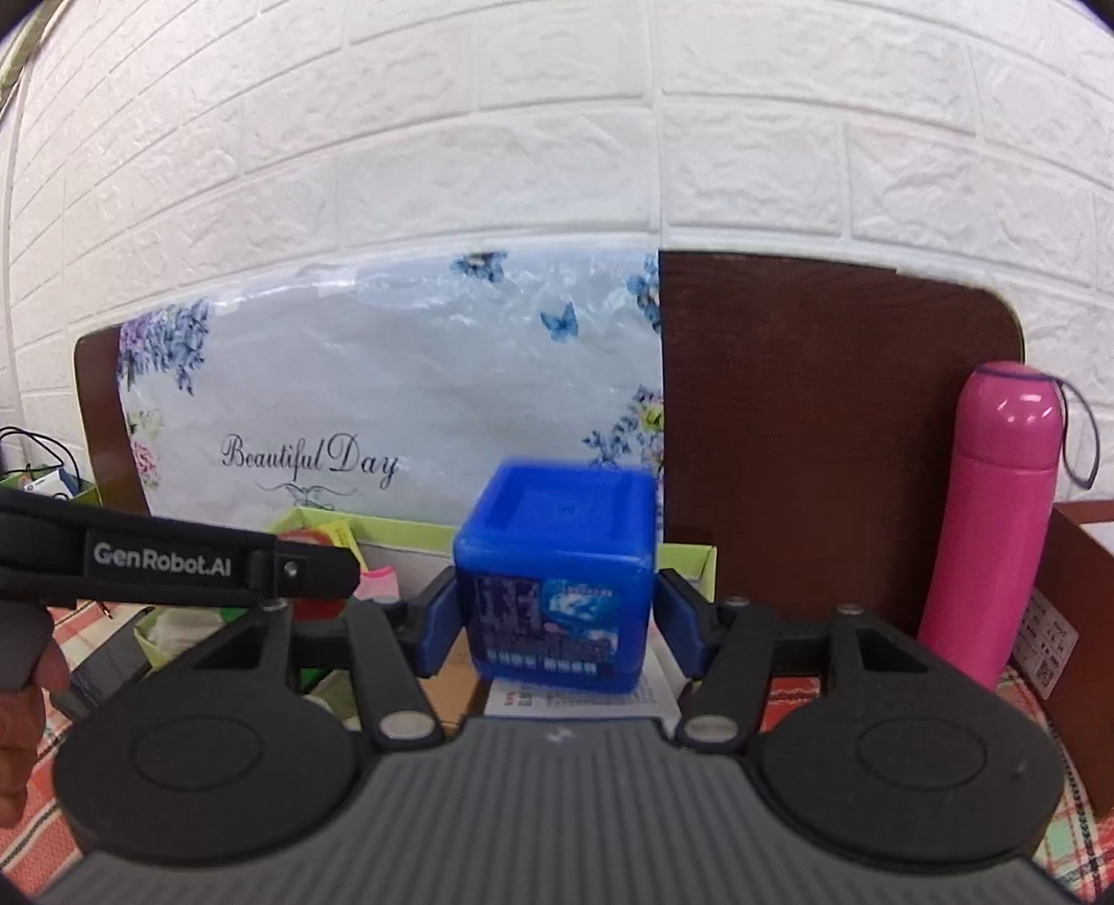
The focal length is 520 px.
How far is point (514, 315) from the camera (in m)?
0.262
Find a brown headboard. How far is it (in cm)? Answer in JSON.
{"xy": [814, 381], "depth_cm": 23.5}
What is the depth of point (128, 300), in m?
0.369
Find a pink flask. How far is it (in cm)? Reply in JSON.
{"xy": [968, 598], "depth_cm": 19.4}
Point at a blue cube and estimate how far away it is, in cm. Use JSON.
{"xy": [555, 548], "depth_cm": 12.5}
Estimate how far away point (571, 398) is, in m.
0.268
